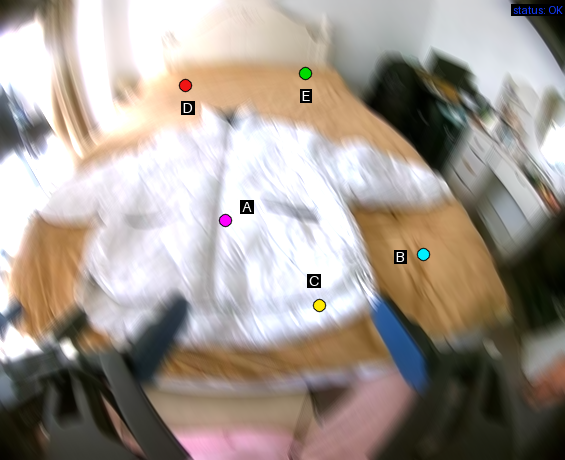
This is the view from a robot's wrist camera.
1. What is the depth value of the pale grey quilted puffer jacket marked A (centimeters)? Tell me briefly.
It's 39.3 cm away.
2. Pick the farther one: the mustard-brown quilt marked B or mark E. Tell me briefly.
Mark E is deeper.
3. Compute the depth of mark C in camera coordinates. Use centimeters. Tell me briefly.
About 28.5 cm.
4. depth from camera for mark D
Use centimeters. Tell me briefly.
Close to 110.0 cm.
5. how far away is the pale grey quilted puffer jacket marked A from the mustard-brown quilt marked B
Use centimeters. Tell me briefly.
My estimate is 41.1 cm.
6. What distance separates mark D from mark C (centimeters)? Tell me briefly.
Somewhere around 151.1 cm.
